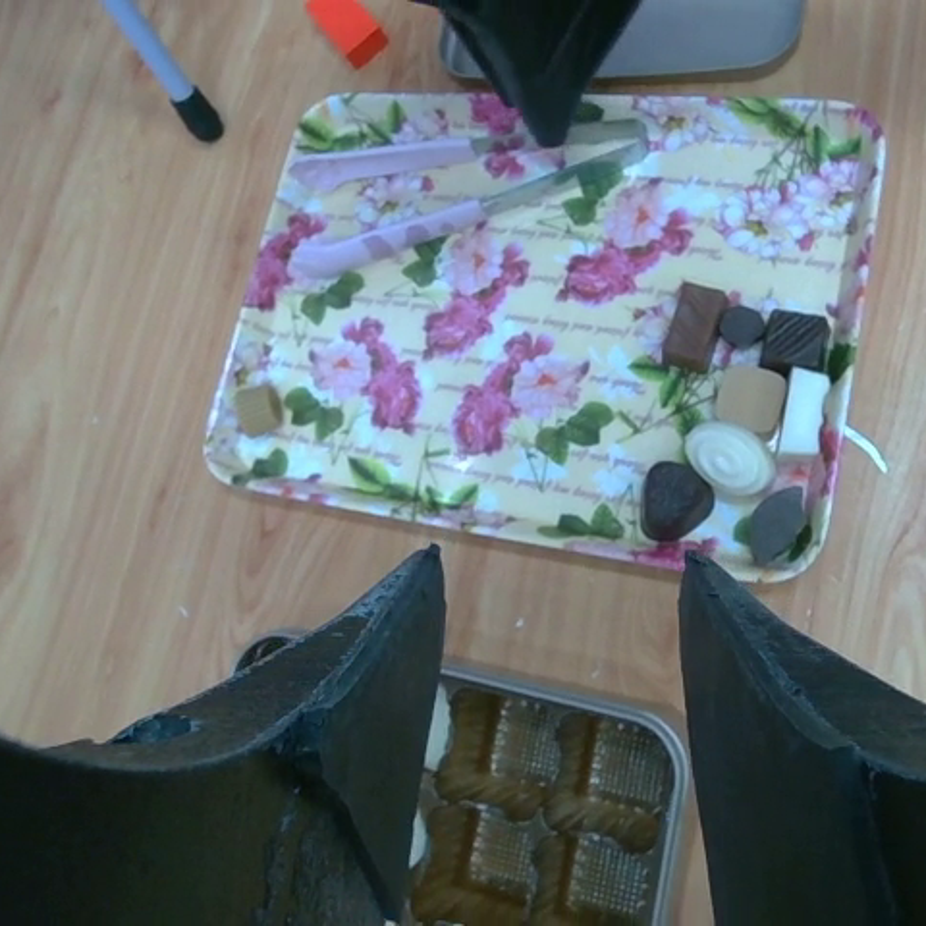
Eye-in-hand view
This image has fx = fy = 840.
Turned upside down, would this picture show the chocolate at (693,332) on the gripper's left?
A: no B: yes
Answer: B
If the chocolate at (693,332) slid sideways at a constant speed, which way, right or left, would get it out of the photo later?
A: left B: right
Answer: A
